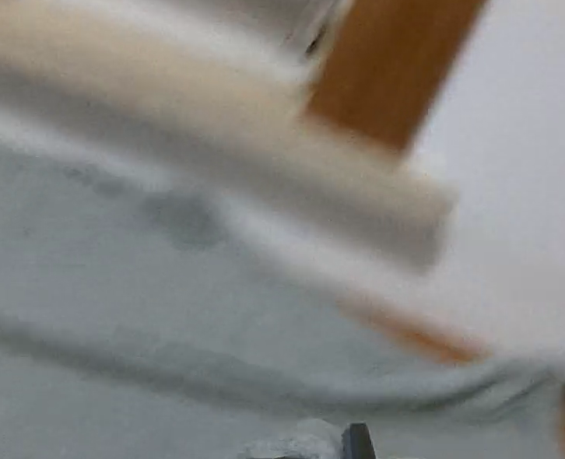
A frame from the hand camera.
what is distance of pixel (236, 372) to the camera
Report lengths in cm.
32.6

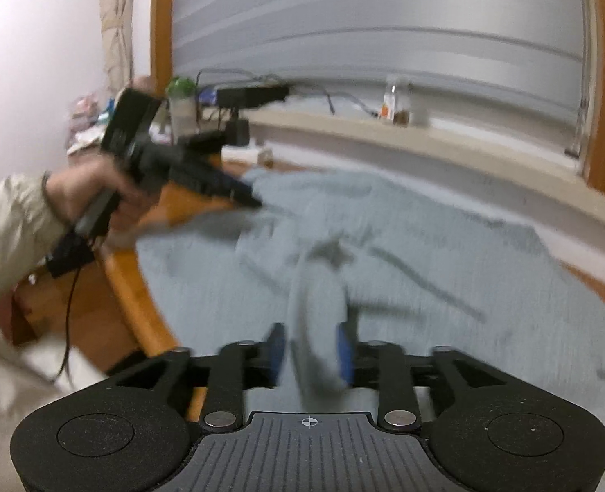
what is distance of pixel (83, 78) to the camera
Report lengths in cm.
122.0

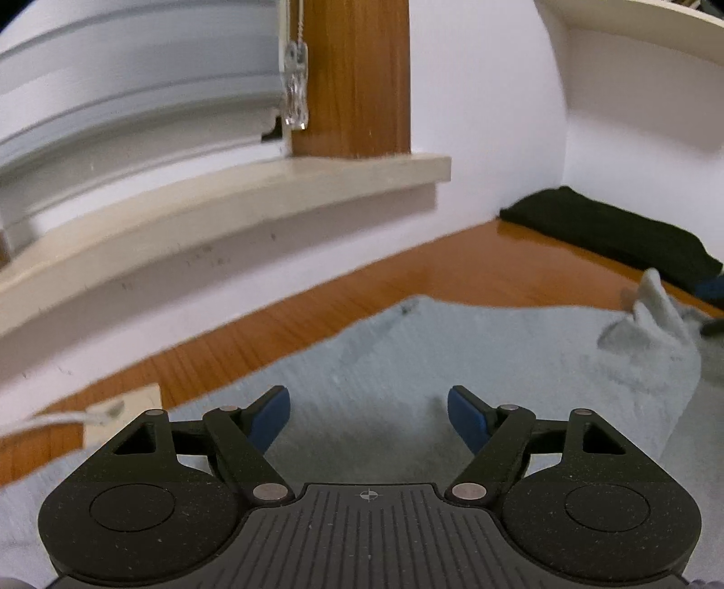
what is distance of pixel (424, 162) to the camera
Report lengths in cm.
30.6

